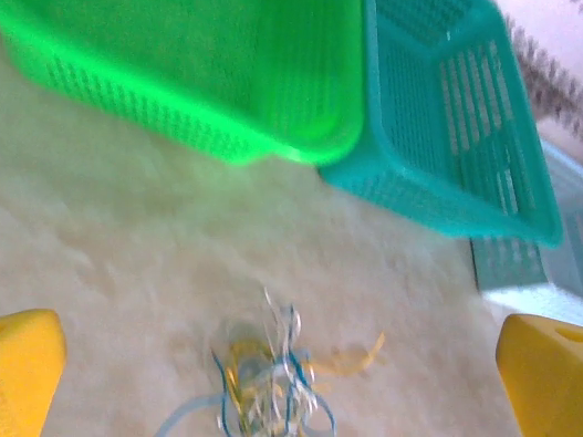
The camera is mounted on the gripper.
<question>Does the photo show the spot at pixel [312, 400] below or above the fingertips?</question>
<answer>Below.</answer>
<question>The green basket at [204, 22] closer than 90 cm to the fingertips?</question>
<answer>Yes.</answer>
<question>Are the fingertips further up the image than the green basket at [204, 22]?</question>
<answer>No.</answer>
